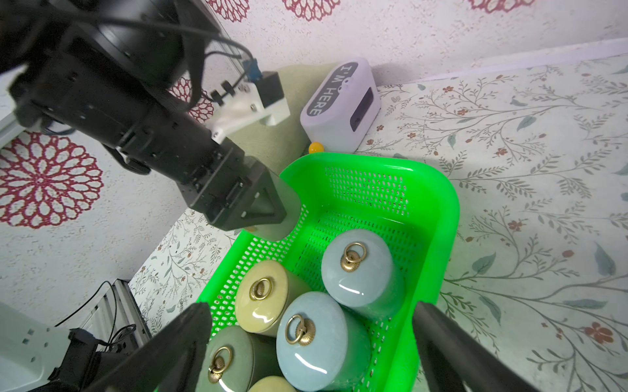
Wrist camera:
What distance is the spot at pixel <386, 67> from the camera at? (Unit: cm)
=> 55.5
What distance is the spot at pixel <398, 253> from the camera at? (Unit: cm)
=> 31.3
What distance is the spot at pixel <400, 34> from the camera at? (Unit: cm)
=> 48.6
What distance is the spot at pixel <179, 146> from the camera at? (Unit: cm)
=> 18.2
